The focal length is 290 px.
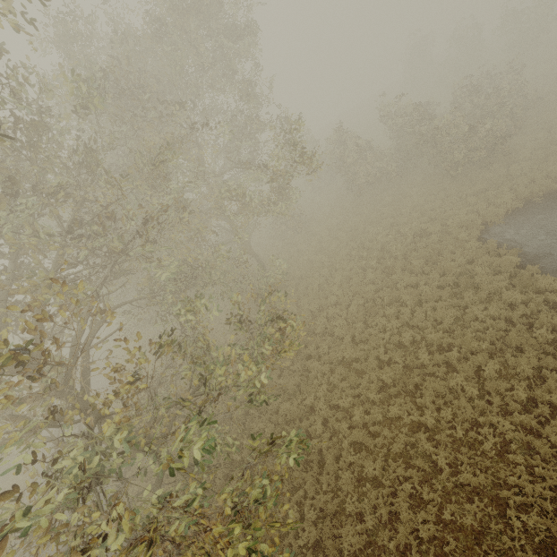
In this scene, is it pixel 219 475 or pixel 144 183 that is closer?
pixel 144 183

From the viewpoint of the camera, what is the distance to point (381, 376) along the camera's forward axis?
11.9m

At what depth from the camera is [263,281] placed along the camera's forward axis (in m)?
15.5

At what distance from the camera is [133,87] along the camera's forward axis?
10382 mm

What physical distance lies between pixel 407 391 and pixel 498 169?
15.9m

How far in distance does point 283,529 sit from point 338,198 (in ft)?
76.7

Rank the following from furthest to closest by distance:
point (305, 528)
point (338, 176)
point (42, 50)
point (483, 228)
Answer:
point (338, 176)
point (483, 228)
point (42, 50)
point (305, 528)

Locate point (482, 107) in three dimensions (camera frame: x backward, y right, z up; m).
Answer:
(-20.51, 14.54, 12.19)

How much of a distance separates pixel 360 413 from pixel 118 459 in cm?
844

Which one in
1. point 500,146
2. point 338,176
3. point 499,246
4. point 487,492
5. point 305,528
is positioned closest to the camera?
point 487,492

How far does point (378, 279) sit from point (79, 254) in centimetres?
1359

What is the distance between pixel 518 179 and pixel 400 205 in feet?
21.4

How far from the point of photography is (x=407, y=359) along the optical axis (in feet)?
37.2

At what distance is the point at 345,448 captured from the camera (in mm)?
10211

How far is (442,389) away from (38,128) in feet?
47.7

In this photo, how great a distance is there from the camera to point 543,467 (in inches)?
315

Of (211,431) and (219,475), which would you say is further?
(219,475)

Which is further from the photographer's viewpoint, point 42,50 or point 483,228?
point 483,228

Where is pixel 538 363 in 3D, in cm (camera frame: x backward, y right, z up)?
(-955, 858, -279)

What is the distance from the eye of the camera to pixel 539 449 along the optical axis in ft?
27.2

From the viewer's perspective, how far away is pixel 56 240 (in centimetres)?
770

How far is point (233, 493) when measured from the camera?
5583 mm
